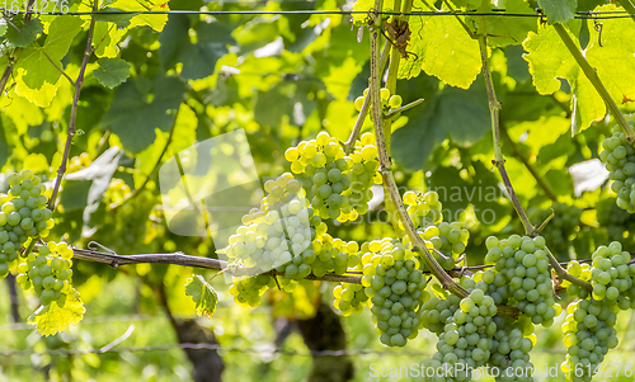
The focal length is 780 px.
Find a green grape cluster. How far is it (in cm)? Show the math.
Location: (285, 241)
Endpoints: (230, 260), (325, 226)
Span in pixels = √((325 − 230)² + (260 − 226)²) = 101 px
True span ≈ 11.6 cm
Depth = focal length × true span / span in pixels = 780 × 11.6 / 101 = 89.6 cm
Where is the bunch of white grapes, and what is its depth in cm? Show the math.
Location: (394, 291)
Endpoints: (386, 239), (401, 345)
Span in pixels = √((401 − 386)² + (345 − 239)²) = 107 px
True span ≈ 12.0 cm
Depth = focal length × true span / span in pixels = 780 × 12.0 / 107 = 87.5 cm
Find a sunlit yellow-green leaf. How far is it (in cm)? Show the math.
Location: (59, 315)
Endpoints: (36, 326), (83, 303)
Span in pixels = √((83 − 36)² + (326 − 303)²) = 52 px
True span ≈ 6.4 cm
Depth = focal length × true span / span in pixels = 780 × 6.4 / 52 = 96.0 cm
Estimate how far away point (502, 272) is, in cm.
86.8
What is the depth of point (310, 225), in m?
0.899
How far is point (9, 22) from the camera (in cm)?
96.7
